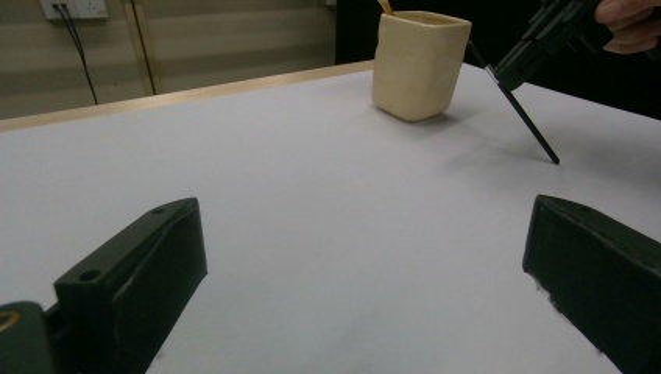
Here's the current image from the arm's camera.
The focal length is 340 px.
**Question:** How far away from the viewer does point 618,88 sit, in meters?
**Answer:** 0.692

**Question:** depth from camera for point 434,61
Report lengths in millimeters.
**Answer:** 364

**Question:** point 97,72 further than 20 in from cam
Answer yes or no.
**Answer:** yes

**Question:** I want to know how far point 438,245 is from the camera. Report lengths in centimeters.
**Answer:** 24.3

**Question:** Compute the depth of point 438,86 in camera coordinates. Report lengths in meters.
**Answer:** 0.390

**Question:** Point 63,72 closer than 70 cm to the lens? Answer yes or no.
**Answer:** no

